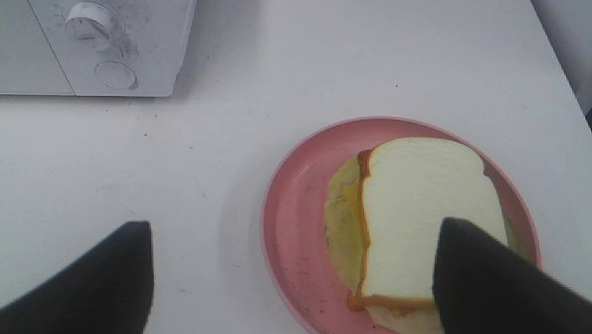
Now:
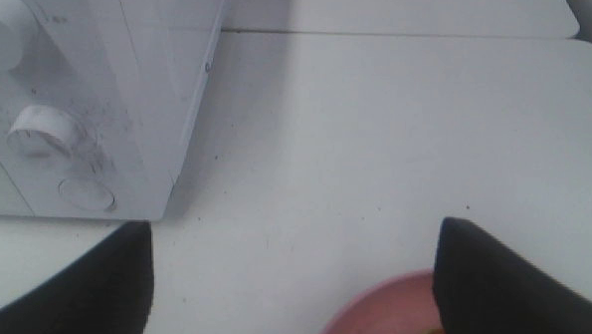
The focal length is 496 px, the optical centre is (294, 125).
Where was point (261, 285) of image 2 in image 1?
[245, 139]
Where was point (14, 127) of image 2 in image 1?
[69, 17]
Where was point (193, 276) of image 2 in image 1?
[196, 134]
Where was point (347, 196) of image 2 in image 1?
[308, 82]
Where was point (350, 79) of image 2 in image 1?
out of view
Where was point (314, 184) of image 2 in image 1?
[283, 75]
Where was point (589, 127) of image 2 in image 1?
[493, 30]
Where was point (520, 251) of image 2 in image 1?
[430, 113]
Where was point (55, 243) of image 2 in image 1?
[92, 116]
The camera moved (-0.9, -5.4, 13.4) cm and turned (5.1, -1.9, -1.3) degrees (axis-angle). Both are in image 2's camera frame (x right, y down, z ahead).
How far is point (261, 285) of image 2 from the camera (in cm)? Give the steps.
Match in image 1: (245, 139)
Lens distortion: small
Corrected for the turn = (245, 139) rotated by (-5.1, 1.9, 1.3) degrees = (261, 182)
Shift in y = 182 - 285 = -103 px
Pixels from centre = 182 - 125 = 57 px
Depth = (focal length * move down - pixels from centre * move ahead) / shift = (496 * (-5.4) - 57 * 13.4) / (-103) = (-2678.4 - 763.8) / (-103) = -3442.2 / (-103) = 33.4 cm
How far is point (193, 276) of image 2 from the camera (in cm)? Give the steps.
Match in image 1: (196, 134)
Lens distortion: small
Corrected for the turn = (196, 134) rotated by (-5.1, 1.9, 1.3) degrees = (212, 176)
Shift in y = 176 - 276 = -100 px
Pixels from centre = 176 - 125 = 51 px
Depth = (focal length * move down - pixels from centre * move ahead) / shift = (496 * (-5.4) - 51 * 13.4) / (-100) = (-2678.4 - 683.4) / (-100) = -3361.8 / (-100) = 33.6 cm
